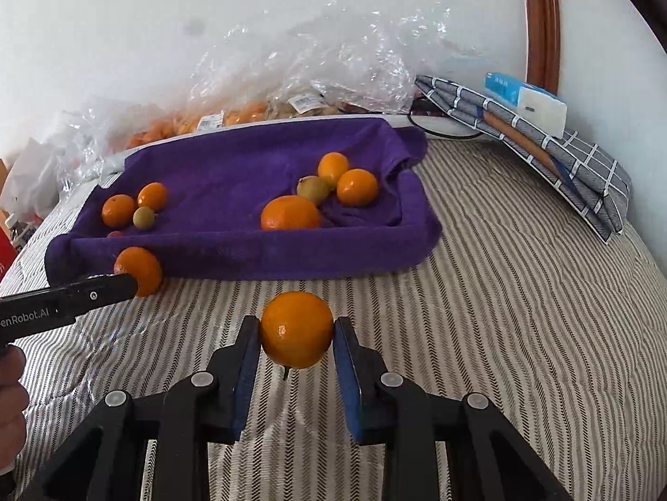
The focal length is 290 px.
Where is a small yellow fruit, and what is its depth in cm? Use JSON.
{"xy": [313, 188], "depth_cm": 23.4}
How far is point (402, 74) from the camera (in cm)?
29.6
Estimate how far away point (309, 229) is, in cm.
18.1
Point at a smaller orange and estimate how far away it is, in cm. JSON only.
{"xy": [357, 188], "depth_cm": 22.3}
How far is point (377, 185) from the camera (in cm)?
22.5
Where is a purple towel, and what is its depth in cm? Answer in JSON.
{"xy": [221, 178], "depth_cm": 31.4}
